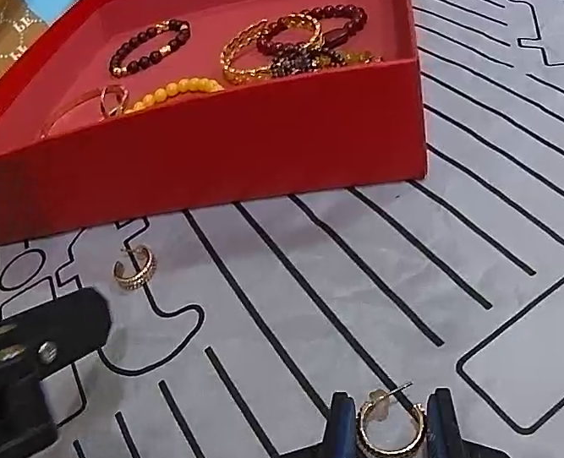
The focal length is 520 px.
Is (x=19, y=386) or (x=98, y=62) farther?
(x=98, y=62)

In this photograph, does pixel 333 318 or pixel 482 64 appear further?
pixel 482 64

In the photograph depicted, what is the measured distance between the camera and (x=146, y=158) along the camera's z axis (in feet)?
0.629

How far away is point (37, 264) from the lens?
22.1 centimetres

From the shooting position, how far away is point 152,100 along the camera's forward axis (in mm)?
287

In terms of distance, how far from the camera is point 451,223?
169 millimetres

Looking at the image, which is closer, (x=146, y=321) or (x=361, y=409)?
(x=361, y=409)

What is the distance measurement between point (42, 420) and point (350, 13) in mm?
282

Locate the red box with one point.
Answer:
(221, 162)

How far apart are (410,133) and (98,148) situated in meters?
0.114

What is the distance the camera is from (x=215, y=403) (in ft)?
0.485

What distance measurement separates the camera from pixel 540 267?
147 mm

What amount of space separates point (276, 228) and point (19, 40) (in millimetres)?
332

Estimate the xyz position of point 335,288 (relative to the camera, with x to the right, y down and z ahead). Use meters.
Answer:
(0.017, 0.019, 0.164)

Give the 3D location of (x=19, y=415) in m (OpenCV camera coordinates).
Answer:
(-0.055, 0.035, 0.092)

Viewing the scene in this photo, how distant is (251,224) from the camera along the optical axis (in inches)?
7.69

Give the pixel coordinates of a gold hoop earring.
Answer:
[391,433]

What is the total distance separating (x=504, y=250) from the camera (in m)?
0.155

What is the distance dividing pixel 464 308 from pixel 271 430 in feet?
0.217
